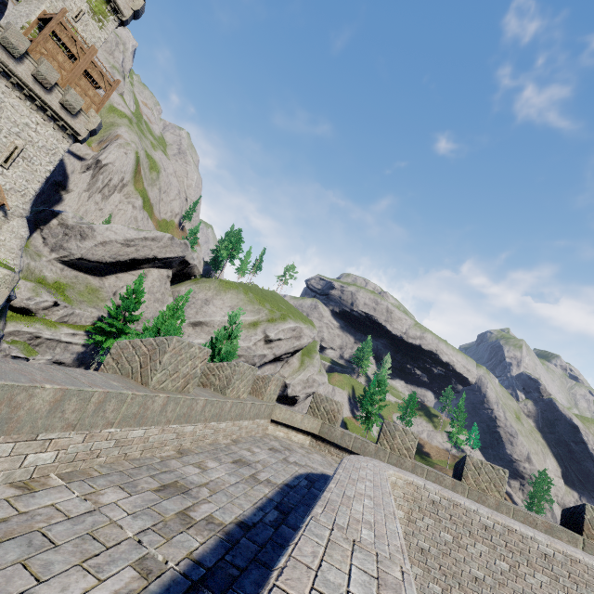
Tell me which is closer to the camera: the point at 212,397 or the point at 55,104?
the point at 212,397

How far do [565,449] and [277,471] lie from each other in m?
107

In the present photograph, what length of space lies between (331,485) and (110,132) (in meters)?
77.2

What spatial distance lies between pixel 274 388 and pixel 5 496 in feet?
28.4

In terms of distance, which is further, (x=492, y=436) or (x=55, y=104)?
(x=492, y=436)

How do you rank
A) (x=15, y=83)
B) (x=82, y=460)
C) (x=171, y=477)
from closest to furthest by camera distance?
(x=82, y=460) → (x=171, y=477) → (x=15, y=83)

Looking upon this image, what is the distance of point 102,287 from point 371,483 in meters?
43.5

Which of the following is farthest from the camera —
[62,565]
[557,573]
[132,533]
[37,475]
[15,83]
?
[15,83]

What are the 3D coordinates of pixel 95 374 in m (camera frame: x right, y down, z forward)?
(-3.13, 1.20, 4.60)

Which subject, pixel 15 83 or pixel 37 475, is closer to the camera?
pixel 37 475

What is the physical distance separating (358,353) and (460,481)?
6864 cm

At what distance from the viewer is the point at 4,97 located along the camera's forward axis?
2470cm

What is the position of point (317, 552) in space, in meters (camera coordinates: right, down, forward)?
(0.16, 1.90, 2.21)

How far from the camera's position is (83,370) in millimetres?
4527

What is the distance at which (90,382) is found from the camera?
405 centimetres

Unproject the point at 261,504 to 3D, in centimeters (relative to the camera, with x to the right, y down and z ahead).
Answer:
(-61, 355, 508)

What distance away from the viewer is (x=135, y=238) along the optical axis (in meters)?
39.1

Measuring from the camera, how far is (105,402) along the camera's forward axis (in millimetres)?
4023

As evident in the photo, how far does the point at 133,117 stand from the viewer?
2734 inches

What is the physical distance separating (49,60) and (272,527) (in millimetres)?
39931

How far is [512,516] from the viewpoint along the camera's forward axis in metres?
9.64

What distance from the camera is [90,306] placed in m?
35.5

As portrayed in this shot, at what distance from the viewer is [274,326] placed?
157 feet
